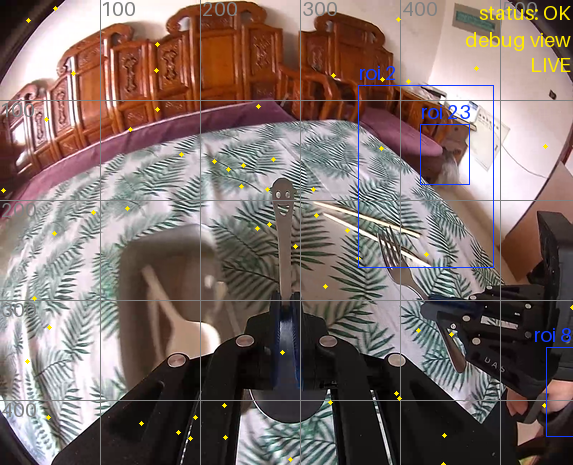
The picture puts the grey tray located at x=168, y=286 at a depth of 24 centimeters.
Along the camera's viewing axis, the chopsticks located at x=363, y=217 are 35 centimeters out.
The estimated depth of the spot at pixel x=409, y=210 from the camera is 38 centimeters.
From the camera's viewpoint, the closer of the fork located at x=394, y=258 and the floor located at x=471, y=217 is the fork.
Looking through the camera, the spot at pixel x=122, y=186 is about 36 centimeters away.
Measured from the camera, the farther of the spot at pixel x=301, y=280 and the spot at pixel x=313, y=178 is the spot at pixel x=313, y=178.
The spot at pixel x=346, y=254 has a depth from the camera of 30 centimeters.
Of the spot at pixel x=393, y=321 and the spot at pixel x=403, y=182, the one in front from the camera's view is the spot at pixel x=393, y=321.
